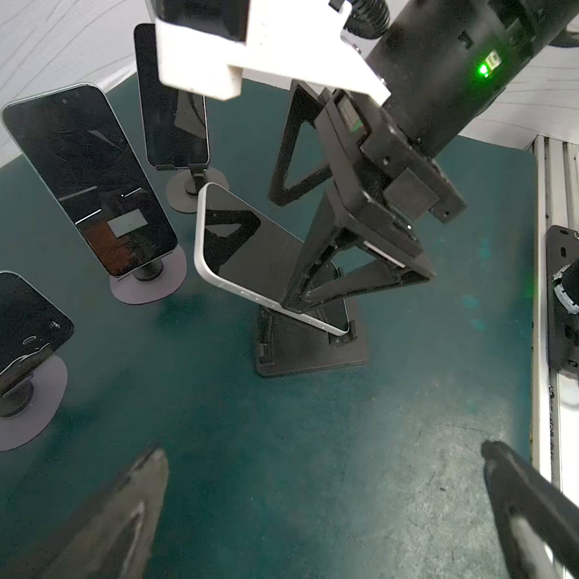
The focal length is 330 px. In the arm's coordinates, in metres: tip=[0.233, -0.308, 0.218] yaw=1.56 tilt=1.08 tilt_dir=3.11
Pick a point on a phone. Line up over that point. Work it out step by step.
Phone: at (248, 245)
Going straight down, the gripper lands at: (311, 502)
Error right in the picture: about -0.046 m
Error up in the picture: about 0.131 m
Picture right, in the arm's axes = (cos(yaw), sin(yaw)) = (cos(1.56), sin(1.56)) = (0.011, 1.000)
Picture up, in the arm's axes = (-sin(yaw), cos(yaw)) = (-1.000, 0.011)
Move = error right * picture right + error up * picture up = -0.046 * (0.011, 1.000) + 0.131 * (-1.000, 0.011) = (-0.132, -0.045) m
Goal = tip + move = (0.233, -0.308) + (-0.132, -0.045) = (0.101, -0.353) m
Distance to move = sqrt((-0.132)^2 + (-0.045)^2) = 0.139 m
Already lined up (within 0.02 m)? 0.139 >= 0.02, so no
